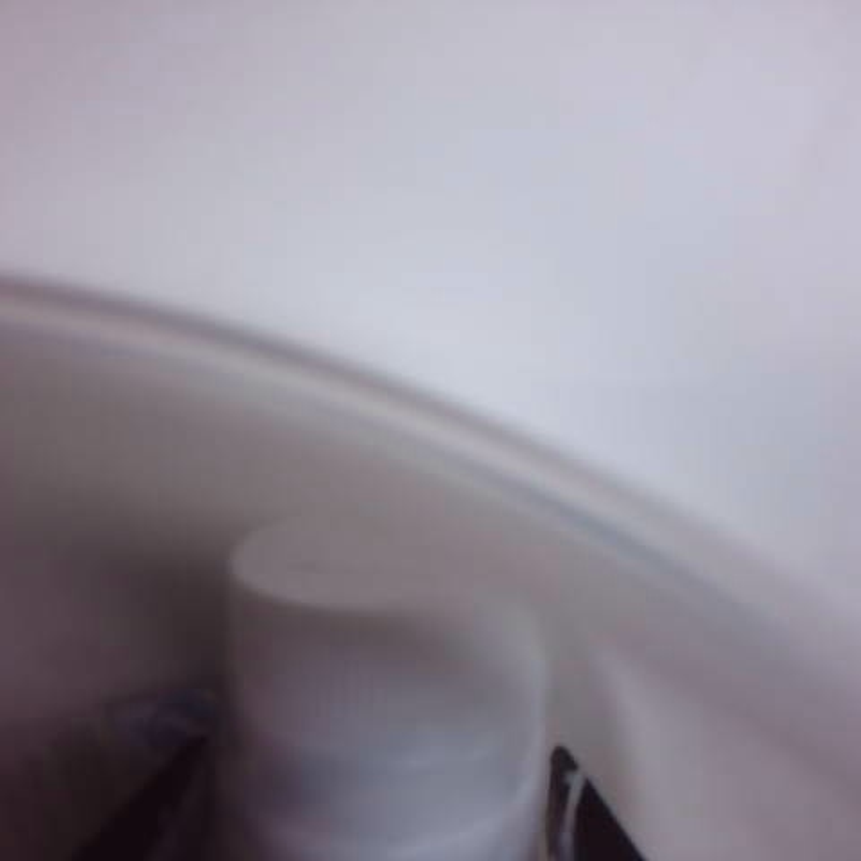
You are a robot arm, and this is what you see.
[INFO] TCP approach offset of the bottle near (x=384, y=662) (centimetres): 1
